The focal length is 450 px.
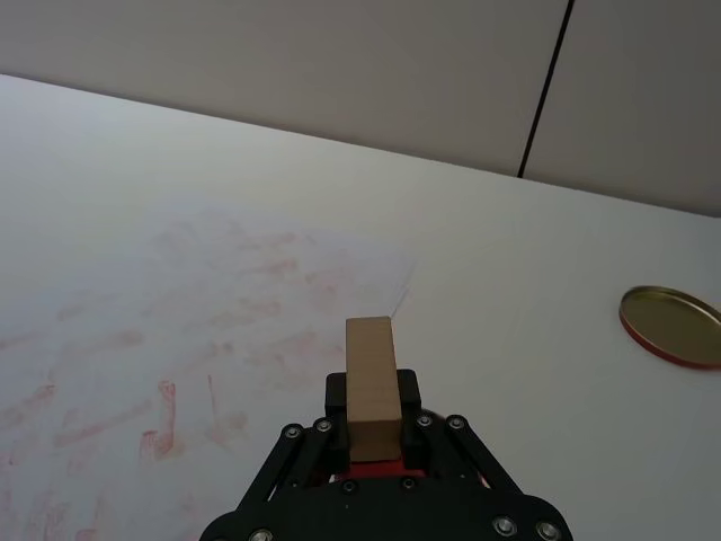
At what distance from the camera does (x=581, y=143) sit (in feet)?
1.268

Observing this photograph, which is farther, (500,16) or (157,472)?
(500,16)

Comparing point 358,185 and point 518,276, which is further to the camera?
point 358,185

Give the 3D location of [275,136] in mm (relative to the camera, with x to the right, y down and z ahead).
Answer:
(-85, -138, 457)

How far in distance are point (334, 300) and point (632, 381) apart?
0.175 m

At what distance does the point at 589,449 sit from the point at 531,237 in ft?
0.577

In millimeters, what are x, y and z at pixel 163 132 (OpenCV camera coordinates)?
(-201, -144, 458)

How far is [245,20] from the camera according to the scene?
1.385 feet

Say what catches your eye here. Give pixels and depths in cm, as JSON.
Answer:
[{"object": "paper", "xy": [170, 327], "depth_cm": 25.8}, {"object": "stamp", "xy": [372, 382], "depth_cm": 15.7}, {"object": "round gold lid", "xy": [673, 327], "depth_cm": 27.0}]

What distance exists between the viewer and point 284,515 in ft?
0.332

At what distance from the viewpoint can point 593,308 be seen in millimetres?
285

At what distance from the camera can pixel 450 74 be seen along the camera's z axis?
390 millimetres

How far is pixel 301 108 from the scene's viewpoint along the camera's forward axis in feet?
1.505

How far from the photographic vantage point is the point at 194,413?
21.6cm

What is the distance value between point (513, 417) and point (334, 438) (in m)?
0.117

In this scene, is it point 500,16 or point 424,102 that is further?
point 424,102

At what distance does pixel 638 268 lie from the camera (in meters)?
0.319

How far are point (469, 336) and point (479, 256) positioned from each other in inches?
3.22
